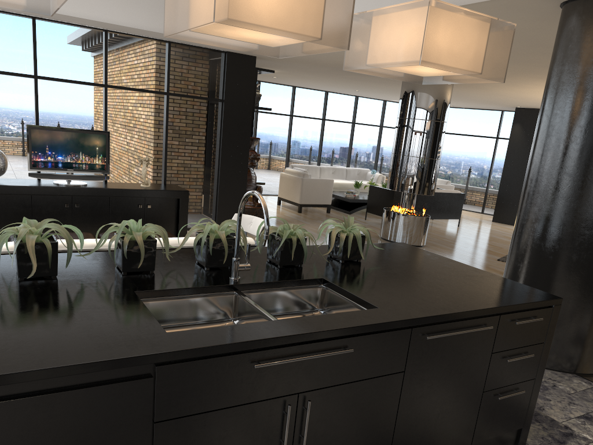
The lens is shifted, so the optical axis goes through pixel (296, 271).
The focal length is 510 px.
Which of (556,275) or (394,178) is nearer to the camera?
(556,275)

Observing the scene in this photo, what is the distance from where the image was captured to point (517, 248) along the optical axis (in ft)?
12.5

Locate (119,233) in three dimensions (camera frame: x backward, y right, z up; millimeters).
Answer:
(-2106, -729, 158)

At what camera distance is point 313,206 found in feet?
36.4

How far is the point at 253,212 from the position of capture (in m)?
9.14

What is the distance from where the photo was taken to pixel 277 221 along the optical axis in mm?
9736

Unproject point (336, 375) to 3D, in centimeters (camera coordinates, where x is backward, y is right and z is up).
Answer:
(-189, 15, -38)

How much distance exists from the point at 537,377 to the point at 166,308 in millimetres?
1892

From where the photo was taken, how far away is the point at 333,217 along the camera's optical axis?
10865 mm

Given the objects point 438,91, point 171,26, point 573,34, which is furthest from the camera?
point 438,91

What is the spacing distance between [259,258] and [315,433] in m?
1.05

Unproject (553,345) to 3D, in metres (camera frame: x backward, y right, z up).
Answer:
(-3.74, 1.88, -0.54)

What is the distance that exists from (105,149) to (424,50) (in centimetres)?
566

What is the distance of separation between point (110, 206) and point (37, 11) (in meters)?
5.22

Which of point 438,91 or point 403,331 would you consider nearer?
point 403,331

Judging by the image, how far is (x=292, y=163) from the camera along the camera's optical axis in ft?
43.8

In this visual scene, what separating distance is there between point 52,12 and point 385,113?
44.4ft

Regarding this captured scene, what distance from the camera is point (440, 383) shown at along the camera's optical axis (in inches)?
88.0

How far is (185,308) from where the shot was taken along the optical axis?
2.13 metres

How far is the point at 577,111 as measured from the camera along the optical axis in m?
3.39

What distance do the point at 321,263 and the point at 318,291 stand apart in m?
0.28

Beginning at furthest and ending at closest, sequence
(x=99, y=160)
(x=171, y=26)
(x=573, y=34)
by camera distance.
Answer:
(x=99, y=160) > (x=573, y=34) > (x=171, y=26)

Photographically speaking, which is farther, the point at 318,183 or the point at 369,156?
the point at 369,156
